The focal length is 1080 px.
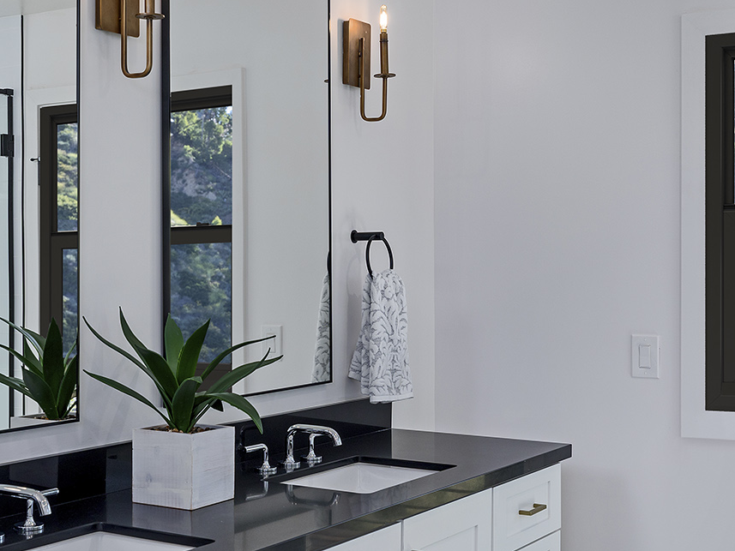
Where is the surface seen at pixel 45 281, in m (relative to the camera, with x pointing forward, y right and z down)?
(2.07, -0.63, 0.01)

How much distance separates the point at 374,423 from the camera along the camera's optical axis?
3.15 metres

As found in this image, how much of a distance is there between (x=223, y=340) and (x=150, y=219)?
36cm

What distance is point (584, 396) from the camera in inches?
130

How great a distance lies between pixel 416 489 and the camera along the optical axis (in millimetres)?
2365

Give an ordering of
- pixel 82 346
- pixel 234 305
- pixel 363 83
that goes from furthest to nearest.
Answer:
pixel 363 83 > pixel 234 305 > pixel 82 346

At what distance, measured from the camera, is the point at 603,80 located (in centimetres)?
328

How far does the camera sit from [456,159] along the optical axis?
3.48m

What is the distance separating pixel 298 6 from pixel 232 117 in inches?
17.1

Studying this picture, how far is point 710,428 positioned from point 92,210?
1866 mm

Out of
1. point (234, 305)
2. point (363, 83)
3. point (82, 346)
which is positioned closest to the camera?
point (82, 346)

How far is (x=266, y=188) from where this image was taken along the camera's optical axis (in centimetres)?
267

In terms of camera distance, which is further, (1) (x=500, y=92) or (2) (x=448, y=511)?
(1) (x=500, y=92)

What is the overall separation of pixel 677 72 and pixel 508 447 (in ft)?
3.85

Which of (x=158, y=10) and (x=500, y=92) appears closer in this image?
(x=158, y=10)

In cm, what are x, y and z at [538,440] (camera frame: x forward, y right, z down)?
(336, 51, 50)

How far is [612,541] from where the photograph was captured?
3262mm

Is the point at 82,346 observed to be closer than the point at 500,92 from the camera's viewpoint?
Yes

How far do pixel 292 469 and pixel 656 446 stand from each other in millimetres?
1166

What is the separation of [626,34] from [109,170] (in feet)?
5.61

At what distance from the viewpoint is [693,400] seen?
314cm

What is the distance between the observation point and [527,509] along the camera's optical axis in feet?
9.24

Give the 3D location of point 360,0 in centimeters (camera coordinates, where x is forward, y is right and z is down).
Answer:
(313, -2, -79)
